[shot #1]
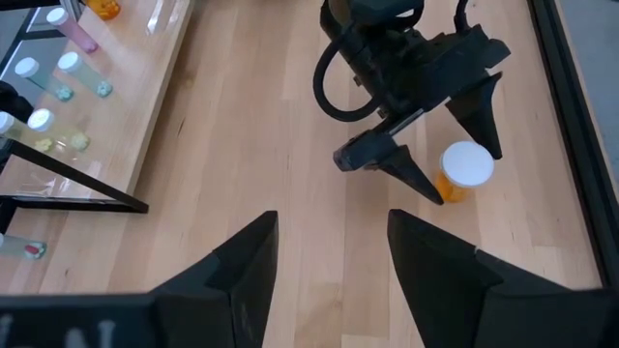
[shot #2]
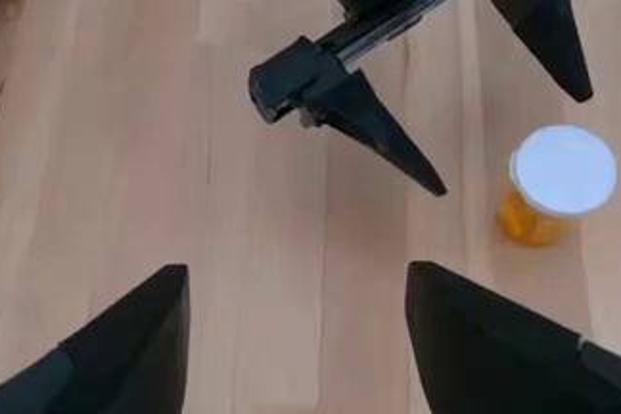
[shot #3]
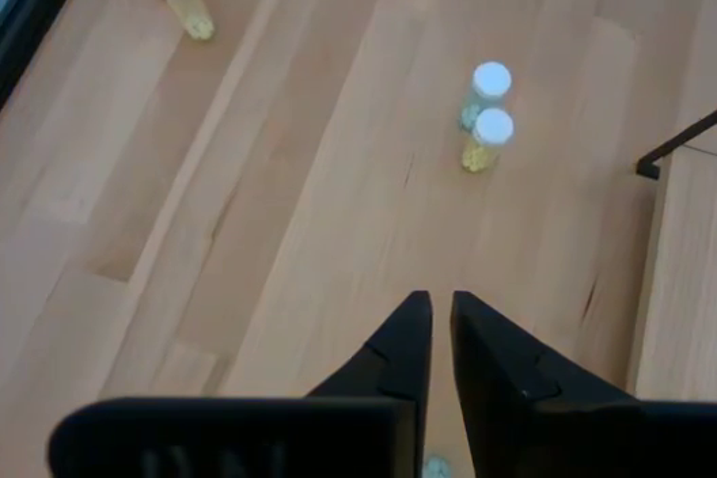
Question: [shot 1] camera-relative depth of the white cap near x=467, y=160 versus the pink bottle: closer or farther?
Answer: Closer.

